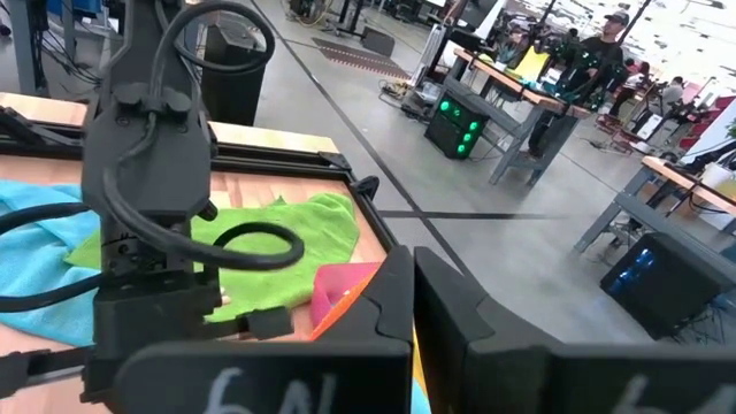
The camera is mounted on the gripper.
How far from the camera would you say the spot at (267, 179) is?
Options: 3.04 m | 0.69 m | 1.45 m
0.69 m

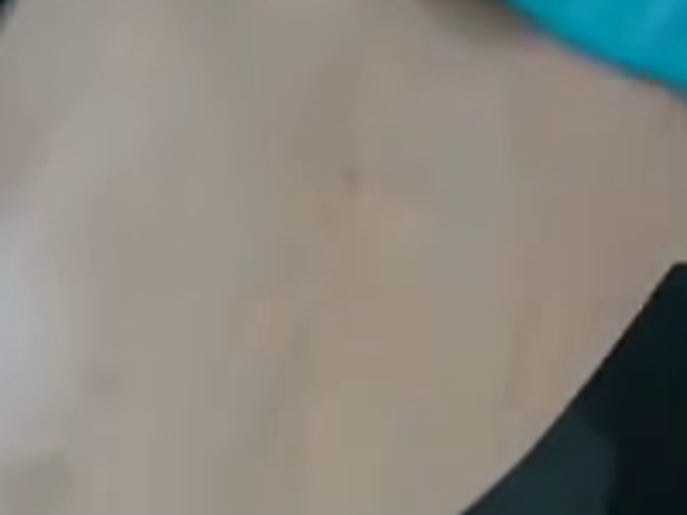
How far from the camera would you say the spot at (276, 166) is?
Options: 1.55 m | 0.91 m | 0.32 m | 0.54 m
0.32 m

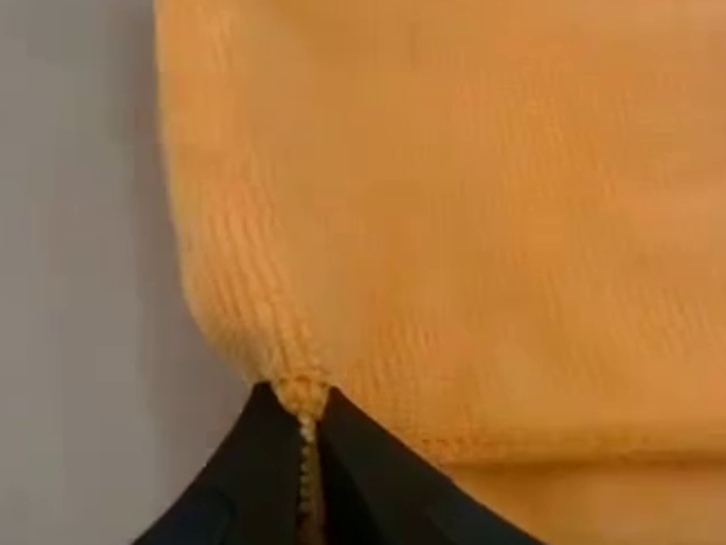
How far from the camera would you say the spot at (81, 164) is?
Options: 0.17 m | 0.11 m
0.17 m

